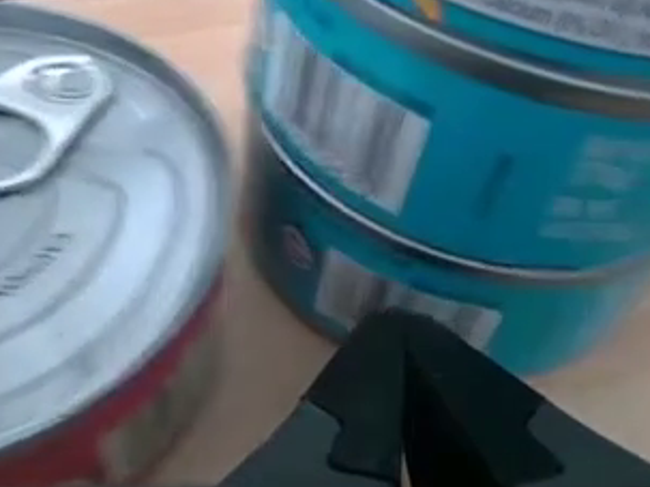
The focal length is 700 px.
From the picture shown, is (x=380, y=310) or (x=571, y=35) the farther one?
(x=380, y=310)

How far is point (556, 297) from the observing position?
0.10 meters

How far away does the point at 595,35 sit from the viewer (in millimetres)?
73

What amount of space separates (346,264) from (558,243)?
1.24 inches

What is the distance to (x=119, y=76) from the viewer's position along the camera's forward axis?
11.4cm

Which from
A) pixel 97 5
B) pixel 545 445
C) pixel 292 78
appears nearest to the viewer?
pixel 545 445

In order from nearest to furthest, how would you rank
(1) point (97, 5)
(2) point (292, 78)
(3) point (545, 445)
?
(3) point (545, 445), (2) point (292, 78), (1) point (97, 5)

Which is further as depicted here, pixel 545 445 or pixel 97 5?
pixel 97 5

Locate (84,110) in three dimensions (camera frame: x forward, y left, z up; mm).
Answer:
(106, 37, 20)

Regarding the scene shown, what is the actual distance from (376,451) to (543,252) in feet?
0.14

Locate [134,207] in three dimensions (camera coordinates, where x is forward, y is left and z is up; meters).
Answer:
(0.098, 0.027, 0.005)

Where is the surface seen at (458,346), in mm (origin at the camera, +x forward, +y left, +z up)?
(92, -18, -14)

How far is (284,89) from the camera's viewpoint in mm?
98

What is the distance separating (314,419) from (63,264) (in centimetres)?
4.1

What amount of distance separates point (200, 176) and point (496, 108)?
0.147 feet

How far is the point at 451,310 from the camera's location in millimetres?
105

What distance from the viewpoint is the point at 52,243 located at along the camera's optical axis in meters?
0.09

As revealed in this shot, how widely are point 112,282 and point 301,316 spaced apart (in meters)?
0.04

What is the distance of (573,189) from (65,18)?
0.09 m

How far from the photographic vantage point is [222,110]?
6.38 inches

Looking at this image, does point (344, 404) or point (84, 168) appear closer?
point (344, 404)

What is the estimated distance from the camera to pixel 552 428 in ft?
0.23

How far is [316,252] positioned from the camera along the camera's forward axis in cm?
11.0
